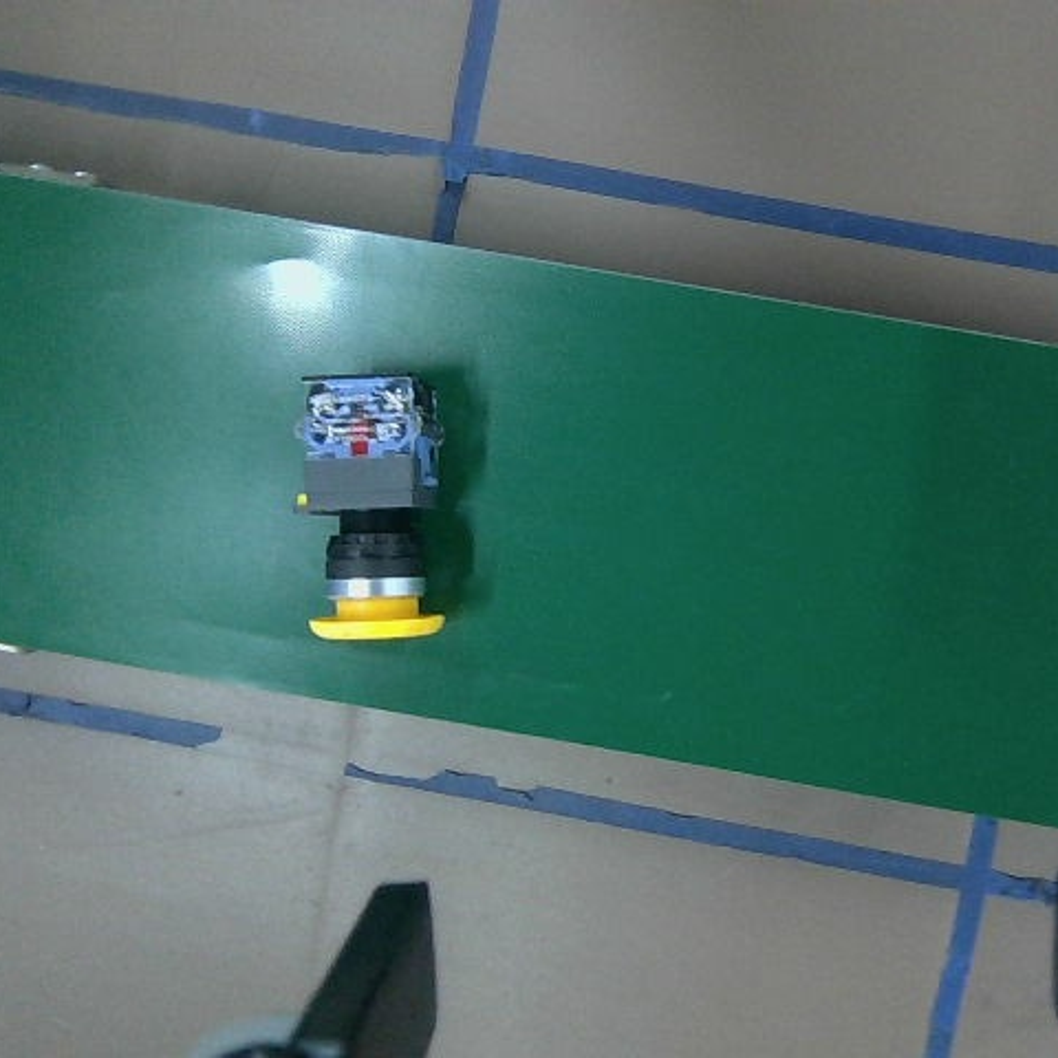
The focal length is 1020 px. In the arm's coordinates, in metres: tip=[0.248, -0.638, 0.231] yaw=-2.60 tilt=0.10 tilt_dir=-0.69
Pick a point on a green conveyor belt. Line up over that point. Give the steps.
Green conveyor belt: at (772, 538)
Going straight down, the gripper lands at: (722, 709)
Gap right in the image ≈ 0.017 m
Gap up in the image ≈ 0.054 m
Image right, in the arm's axes = (cos(yaw), sin(yaw)) = (cos(-2.60), sin(-2.60)) = (-0.857, -0.516)
Image up, in the arm's axes = (-sin(yaw), cos(yaw)) = (0.516, -0.857)
Move = gap right · image right + gap up · image up = 0.017 · (-0.857, -0.516) + 0.054 · (0.516, -0.857) = (0.013, -0.055) m
New position = tip + move = (0.248, -0.638) + (0.013, -0.055) = (0.261, -0.693) m
Length of the move = √(0.013² + (-0.055)²) = 0.057 m
Lined up already (within 0.02 m)? 0.057 ≥ 0.02, so no
